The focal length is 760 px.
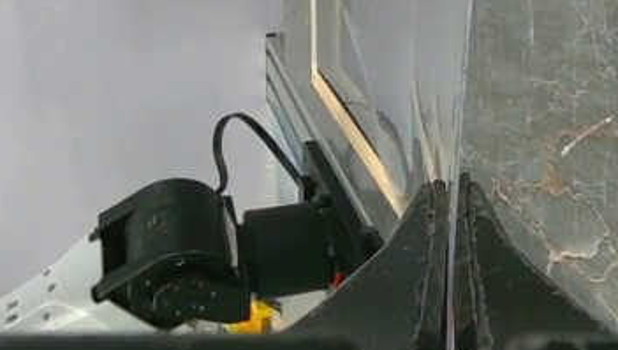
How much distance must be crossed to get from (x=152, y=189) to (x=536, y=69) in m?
0.320

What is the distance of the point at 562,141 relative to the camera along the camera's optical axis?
240 mm

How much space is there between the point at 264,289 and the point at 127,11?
0.357 metres

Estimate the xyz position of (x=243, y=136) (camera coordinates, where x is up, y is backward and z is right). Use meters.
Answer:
(0.042, -0.835, -0.064)

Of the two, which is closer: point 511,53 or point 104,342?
point 104,342

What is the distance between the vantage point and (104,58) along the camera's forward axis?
77.1 centimetres

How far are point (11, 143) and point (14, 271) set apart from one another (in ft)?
0.494

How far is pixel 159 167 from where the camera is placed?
2.749 feet

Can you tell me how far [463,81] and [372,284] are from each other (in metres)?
0.235

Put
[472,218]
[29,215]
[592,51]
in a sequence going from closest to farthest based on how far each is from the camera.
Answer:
[472,218] → [592,51] → [29,215]

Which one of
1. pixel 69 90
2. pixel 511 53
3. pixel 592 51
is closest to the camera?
pixel 592 51

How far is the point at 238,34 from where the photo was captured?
2.565 feet

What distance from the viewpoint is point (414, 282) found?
0.304 ft

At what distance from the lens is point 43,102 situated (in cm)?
78.1

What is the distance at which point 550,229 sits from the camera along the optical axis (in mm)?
257

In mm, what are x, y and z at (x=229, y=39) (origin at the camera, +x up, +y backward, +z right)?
(136, -782, -75)

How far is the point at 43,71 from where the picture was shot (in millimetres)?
765

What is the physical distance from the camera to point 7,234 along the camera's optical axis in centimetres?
84.5

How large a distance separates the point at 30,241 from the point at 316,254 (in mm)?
437

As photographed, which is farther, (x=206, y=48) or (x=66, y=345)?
(x=206, y=48)

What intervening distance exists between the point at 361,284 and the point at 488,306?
0.018 metres

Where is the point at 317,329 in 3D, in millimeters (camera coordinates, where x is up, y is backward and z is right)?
(-15, -78, 1)

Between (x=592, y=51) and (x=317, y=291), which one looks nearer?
(x=592, y=51)
